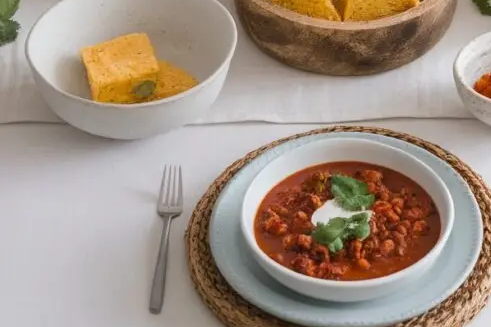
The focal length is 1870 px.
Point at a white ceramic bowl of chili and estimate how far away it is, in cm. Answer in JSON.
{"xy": [328, 160], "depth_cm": 190.8}
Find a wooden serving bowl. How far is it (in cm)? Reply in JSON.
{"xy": [351, 36], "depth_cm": 203.8}
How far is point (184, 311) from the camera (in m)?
1.805
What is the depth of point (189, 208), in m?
1.917
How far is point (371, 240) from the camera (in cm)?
181.5
